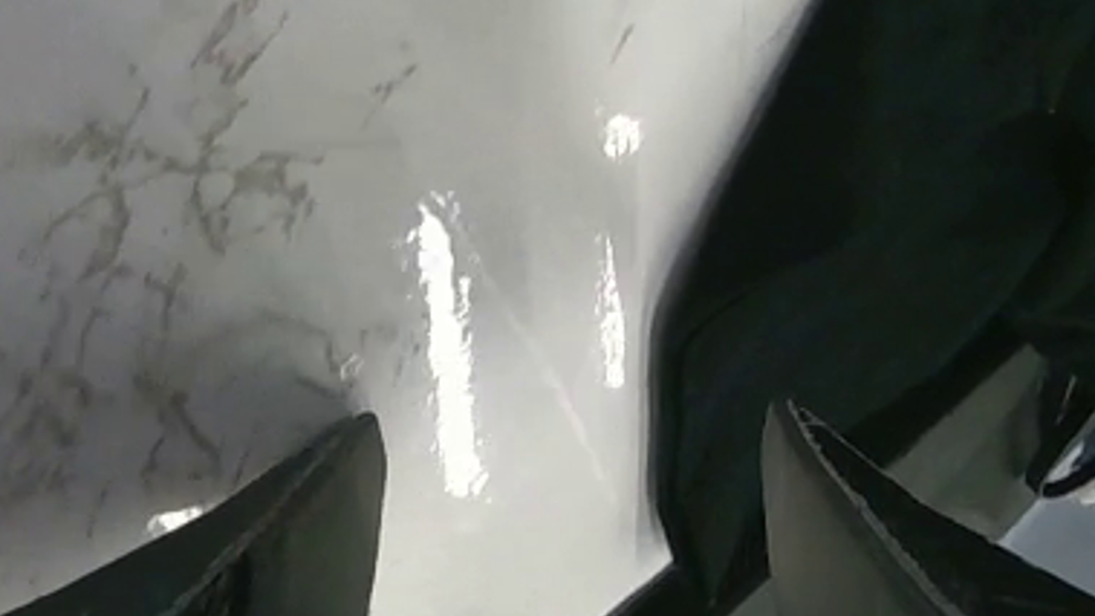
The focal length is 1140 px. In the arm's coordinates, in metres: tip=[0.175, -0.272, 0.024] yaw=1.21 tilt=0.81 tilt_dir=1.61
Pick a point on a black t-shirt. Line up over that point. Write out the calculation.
Black t-shirt: at (1081, 36)
Where the gripper would land: (460, 372)
Error right in the picture ≈ 0.132 m
Error up in the picture ≈ 0.021 m
Picture right, in the arm's axes = (cos(yaw), sin(yaw)) = (cos(1.21), sin(1.21)) = (0.353, 0.936)
Picture up, in the arm's axes = (-sin(yaw), cos(yaw)) = (-0.936, 0.353)
Move = error right × picture right + error up × picture up = 0.132 × (0.353, 0.936) + 0.021 × (-0.936, 0.353) = (0.027, 0.131) m
Goal = tip + move = (0.175, -0.272) + (0.027, 0.131) = (0.202, -0.141) m
Length of the move = √(0.027² + 0.131²) = 0.134 m
Lined up to begin with (within 0.02 m)? 0.134 ≥ 0.02, so no
